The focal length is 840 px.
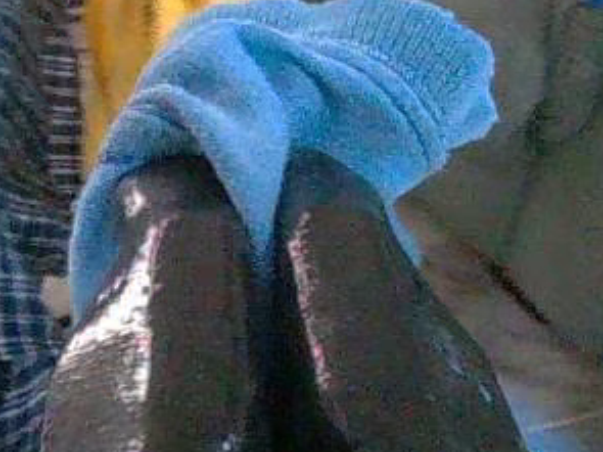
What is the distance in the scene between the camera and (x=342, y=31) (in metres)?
0.10

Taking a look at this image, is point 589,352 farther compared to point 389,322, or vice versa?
point 589,352

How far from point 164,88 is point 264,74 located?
0.042ft

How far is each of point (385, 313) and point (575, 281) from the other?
946 millimetres

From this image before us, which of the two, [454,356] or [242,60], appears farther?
[242,60]

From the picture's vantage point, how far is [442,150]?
0.339 ft

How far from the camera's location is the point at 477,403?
2.56 inches

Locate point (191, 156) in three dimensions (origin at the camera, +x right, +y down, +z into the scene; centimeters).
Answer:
(-1.1, -0.7, 8.6)

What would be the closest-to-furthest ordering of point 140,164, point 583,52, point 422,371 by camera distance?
point 422,371 → point 140,164 → point 583,52

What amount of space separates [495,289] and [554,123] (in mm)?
317

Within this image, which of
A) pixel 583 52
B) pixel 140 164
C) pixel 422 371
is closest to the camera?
pixel 422 371

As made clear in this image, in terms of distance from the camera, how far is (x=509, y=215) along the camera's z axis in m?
1.01

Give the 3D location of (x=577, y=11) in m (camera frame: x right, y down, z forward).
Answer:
(0.257, -0.202, 0.801)

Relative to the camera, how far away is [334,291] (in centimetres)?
6.7

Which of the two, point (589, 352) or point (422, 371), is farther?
point (589, 352)

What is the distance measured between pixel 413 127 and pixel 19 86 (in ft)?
1.28

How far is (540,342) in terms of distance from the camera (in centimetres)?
108.5

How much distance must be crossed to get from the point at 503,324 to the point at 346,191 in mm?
1060

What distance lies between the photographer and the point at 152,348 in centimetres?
6.1

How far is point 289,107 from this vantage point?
95mm

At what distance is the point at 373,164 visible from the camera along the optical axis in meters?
0.10

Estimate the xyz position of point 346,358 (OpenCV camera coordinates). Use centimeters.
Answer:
(0.3, 0.9, 6.3)
